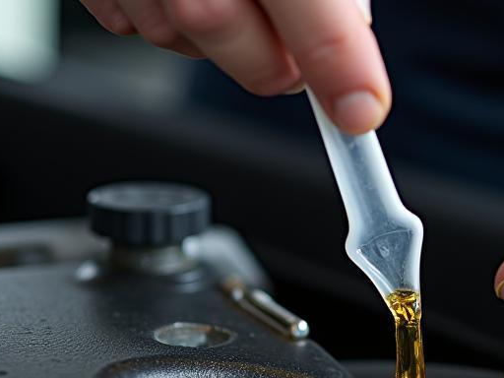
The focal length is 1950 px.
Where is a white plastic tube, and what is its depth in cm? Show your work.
Pixel: (372, 208)
Opposite edges: (310, 91), (405, 288)
Apparent size = √((405 − 310)² + (288 − 91)²) = 219 px
Actual size ≈ 6.7 cm
Distance = focal length × actual size / apparent size = 1950 × 6.7 / 219 = 59.7 cm
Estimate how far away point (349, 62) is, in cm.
55.1
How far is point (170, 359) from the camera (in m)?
0.587
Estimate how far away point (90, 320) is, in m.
0.620
